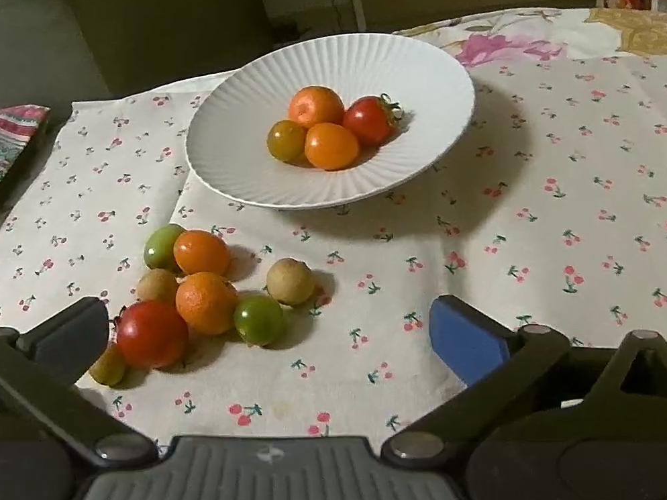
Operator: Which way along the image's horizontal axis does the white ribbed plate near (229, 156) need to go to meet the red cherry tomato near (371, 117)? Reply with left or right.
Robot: right
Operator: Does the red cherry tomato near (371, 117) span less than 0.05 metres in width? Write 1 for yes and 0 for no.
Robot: 1
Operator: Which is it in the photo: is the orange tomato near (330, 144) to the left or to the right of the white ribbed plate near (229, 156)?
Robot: right
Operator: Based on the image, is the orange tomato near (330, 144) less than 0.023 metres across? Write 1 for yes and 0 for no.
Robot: 0
